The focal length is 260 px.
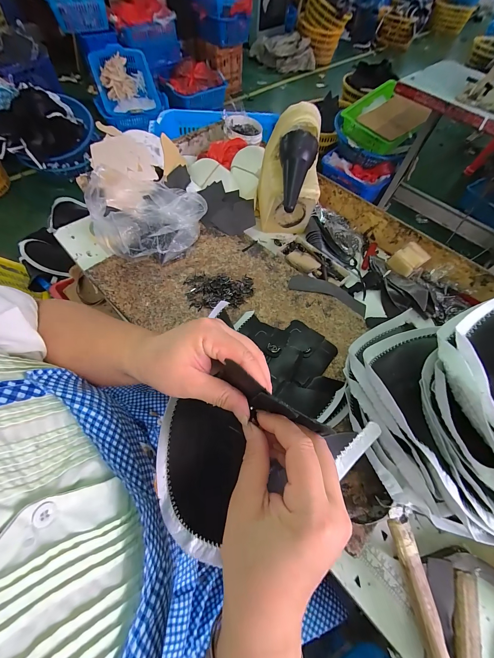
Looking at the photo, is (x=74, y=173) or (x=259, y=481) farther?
(x=74, y=173)

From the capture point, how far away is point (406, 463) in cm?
27.0

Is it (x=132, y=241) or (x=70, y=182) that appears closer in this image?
(x=132, y=241)

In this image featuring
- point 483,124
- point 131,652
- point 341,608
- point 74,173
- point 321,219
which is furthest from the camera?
point 74,173

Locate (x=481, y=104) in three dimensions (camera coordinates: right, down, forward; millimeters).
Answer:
(814, -781, 893)

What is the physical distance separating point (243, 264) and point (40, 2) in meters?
2.496

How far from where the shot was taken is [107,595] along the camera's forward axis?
0.161 meters

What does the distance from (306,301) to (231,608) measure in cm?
41.0

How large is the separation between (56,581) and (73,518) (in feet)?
0.098

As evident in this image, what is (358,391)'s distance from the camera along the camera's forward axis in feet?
1.010

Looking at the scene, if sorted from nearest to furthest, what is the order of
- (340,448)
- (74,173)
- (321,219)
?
(340,448) < (321,219) < (74,173)

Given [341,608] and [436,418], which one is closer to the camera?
[436,418]

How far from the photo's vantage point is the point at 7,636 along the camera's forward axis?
124 mm

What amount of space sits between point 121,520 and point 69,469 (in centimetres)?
5.4

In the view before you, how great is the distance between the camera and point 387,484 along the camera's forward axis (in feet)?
0.938

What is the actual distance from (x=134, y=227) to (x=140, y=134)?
28.5 centimetres

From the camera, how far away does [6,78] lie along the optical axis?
4.620 feet

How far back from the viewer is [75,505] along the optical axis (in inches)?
6.79

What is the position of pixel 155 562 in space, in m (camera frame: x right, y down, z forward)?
(-0.069, 0.178, 0.196)

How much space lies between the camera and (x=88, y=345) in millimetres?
250

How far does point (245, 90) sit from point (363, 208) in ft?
7.736

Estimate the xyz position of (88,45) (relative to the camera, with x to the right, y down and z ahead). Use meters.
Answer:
(-0.950, -1.697, 1.538)

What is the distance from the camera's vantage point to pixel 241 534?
151mm
